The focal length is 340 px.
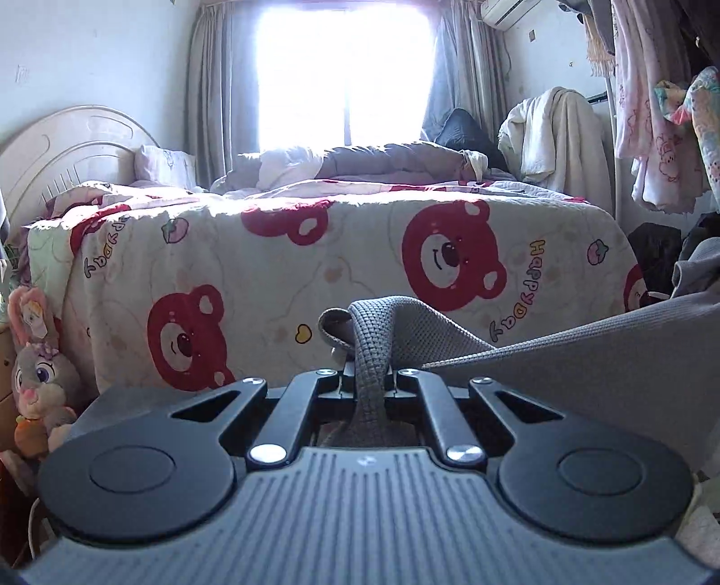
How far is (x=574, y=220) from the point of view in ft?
2.30

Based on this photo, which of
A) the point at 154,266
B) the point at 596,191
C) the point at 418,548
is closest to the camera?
the point at 418,548

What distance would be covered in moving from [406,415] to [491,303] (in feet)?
2.17

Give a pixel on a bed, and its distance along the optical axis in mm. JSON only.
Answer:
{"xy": [314, 252], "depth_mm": 655}

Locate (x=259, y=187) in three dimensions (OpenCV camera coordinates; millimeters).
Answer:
(-430, -384, 1319)

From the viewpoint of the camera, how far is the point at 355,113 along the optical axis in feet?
7.48

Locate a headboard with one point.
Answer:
(58, 153)

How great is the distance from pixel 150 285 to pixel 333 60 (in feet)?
7.55

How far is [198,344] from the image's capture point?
64.6 cm

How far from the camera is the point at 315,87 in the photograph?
221.0 cm

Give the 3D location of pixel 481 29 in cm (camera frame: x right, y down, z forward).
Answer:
(95.0, -201.7, 201.9)

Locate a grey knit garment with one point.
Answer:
(597, 359)

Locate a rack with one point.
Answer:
[616, 180]

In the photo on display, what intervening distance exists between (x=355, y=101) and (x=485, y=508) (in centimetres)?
260.5

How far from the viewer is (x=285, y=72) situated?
2.15 meters

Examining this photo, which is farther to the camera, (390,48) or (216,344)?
(390,48)

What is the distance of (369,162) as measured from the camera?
1.49 m

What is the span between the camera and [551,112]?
1.26 metres

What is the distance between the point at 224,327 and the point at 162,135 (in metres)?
1.78

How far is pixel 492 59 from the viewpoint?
2.09 metres

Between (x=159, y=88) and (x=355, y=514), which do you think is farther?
(x=159, y=88)
